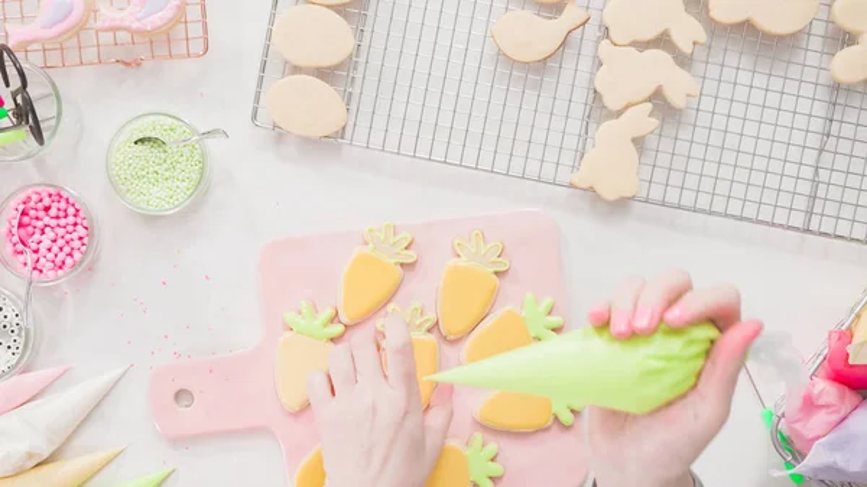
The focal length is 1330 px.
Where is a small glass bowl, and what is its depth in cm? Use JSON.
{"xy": [124, 139], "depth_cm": 111.7}
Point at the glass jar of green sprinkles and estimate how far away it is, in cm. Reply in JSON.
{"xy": [158, 165], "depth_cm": 111.3}
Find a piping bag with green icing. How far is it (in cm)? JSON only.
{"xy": [597, 367], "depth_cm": 85.2}
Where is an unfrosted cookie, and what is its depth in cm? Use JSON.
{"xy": [640, 77], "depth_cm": 109.4}
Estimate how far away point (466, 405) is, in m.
1.130
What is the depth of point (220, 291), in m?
1.149
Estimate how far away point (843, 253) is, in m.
1.125
